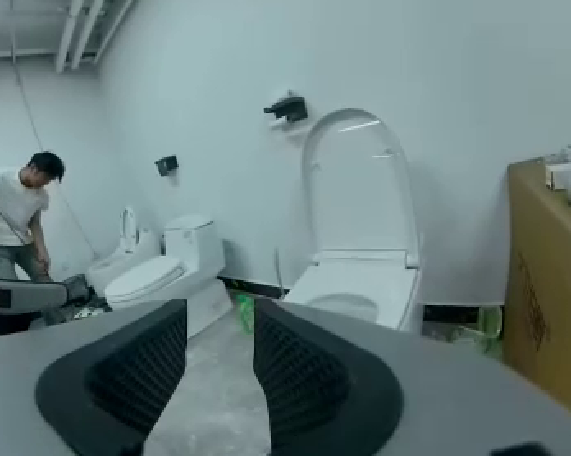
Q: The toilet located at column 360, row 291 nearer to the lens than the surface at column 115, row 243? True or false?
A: True
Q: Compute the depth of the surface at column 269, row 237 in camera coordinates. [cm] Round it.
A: 147 centimetres, roughly.
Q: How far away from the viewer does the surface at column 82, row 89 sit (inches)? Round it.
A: Somewhere near 72 inches.
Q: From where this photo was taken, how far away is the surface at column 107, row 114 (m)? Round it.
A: Around 2.08 metres.
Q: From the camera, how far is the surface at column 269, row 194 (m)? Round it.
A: Roughly 1.35 metres from the viewpoint.
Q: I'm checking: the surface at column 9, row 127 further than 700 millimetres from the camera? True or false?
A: True
